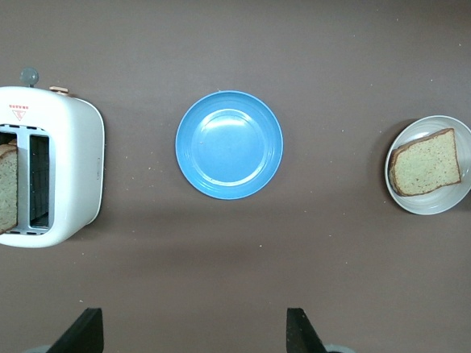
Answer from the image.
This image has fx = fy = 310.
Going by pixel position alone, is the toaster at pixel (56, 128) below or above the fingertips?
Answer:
above
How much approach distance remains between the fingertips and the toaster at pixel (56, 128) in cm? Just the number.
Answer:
26.3
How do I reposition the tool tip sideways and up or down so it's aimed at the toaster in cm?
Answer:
left: 20.4, up: 13.1
